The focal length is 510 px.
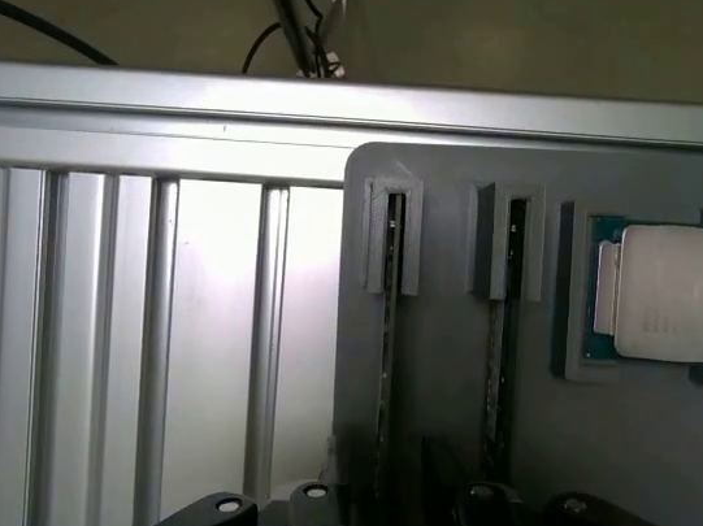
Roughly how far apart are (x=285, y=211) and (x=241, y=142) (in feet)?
0.095

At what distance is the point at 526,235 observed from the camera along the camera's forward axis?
0.498ft

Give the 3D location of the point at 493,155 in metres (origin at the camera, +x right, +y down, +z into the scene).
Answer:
(0.047, -0.036, 0.172)

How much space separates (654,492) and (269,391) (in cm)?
13.7

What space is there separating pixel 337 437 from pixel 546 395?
2.84 inches

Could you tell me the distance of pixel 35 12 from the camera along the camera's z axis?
104.9 centimetres

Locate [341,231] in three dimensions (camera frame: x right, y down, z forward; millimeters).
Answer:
(-4, -11, 181)

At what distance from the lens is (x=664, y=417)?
0.173m

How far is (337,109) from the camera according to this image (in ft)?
0.592

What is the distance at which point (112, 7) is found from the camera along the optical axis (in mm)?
1045

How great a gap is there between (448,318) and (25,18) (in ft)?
1.043

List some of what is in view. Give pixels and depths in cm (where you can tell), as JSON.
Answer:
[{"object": "grey holder tray", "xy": [454, 437]}, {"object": "silver processor", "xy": [672, 292], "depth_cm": 15.8}]

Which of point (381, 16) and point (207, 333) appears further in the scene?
point (381, 16)

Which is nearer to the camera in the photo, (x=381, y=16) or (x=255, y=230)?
(x=255, y=230)

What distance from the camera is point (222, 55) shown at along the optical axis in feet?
3.417

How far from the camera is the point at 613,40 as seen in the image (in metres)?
1.029

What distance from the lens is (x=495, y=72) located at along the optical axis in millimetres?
1029
